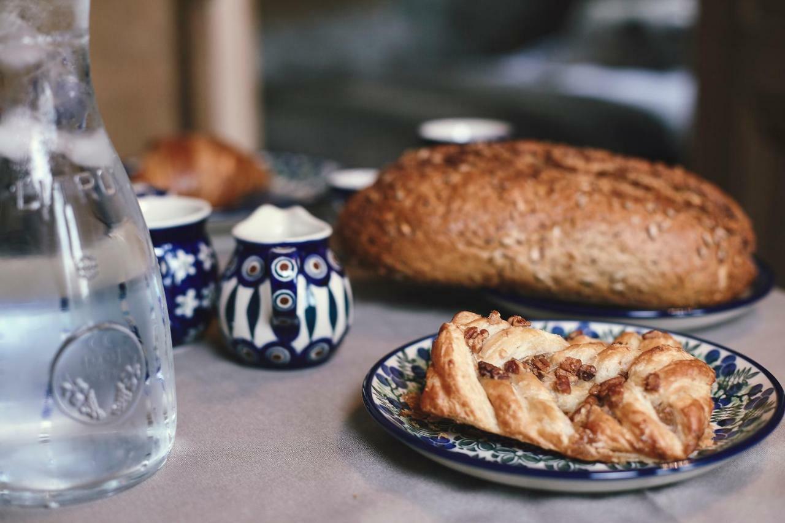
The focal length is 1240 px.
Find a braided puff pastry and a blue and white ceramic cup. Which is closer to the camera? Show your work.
Braided puff pastry: pixel (571, 389), depth ≈ 55.1 cm
Blue and white ceramic cup: pixel (284, 291), depth ≈ 64.6 cm
Comparison: 55.1 < 64.6
Closer to the camera: braided puff pastry
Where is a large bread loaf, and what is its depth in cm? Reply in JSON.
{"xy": [552, 225], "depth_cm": 71.7}
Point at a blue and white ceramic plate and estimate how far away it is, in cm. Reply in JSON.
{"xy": [641, 315], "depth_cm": 68.9}
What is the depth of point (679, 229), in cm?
71.3
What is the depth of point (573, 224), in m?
0.71
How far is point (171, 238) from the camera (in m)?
0.68
